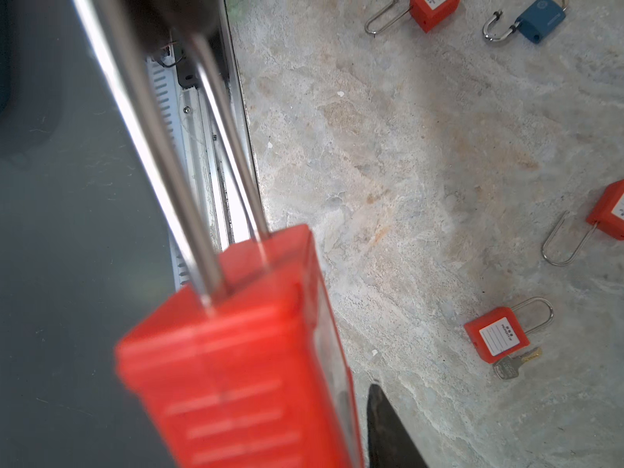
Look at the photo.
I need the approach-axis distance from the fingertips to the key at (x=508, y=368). About 13.7 cm along the axis.
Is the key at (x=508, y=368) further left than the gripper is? No
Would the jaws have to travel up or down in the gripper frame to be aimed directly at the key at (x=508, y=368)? Shift down.
